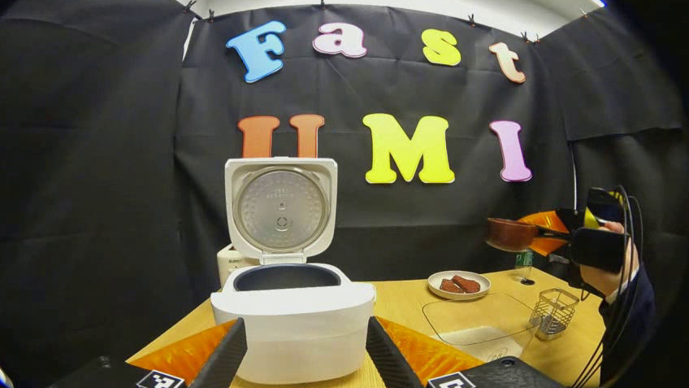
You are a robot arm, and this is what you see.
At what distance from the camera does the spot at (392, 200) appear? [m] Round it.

0.92 meters from the camera.

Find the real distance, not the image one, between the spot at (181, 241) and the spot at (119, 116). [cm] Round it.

I'd say 55 centimeters.

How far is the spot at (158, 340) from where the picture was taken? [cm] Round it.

That's 32 centimeters.

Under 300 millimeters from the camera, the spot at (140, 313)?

No

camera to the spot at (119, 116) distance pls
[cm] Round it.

Maybe 55 centimeters.

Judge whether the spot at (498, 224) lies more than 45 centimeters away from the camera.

No

